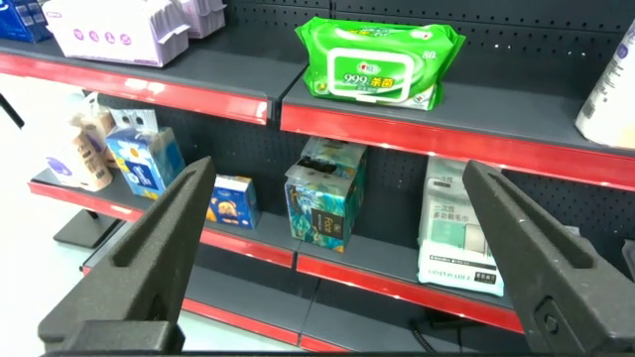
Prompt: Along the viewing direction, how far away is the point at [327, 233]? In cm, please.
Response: 72.6 centimeters.

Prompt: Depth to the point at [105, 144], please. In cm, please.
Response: 86.9 centimeters.

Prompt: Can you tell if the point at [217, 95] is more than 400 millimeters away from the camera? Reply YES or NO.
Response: YES.

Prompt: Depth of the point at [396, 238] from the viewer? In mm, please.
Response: 791 millimeters.

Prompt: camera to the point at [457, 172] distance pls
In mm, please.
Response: 764 millimeters.

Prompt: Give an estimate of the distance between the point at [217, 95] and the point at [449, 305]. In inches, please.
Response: 24.0 inches.

